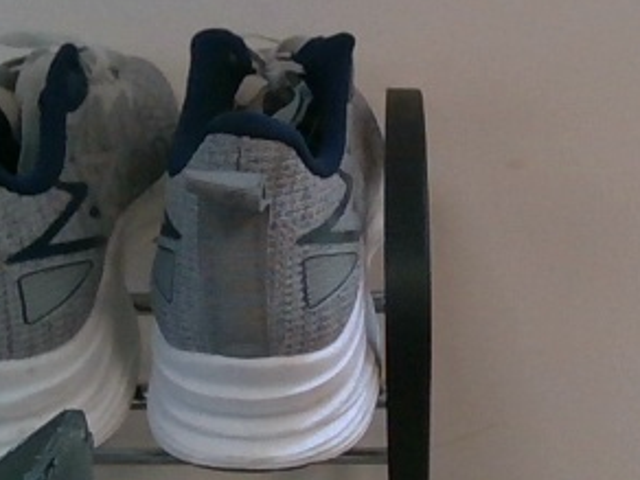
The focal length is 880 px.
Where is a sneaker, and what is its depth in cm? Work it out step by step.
Pixel: (264, 329)
Edge pixels: (261, 468), (269, 56)
Span in the image = √((269 − 261)² + (468 − 56)²) = 412 px
Actual span ≈ 14.6 cm
Depth = focal length × actual span / span in the image = 880 × 14.6 / 412 = 31.2 cm
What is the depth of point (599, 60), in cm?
48.2
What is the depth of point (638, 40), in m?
0.476
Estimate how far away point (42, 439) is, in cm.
9.0
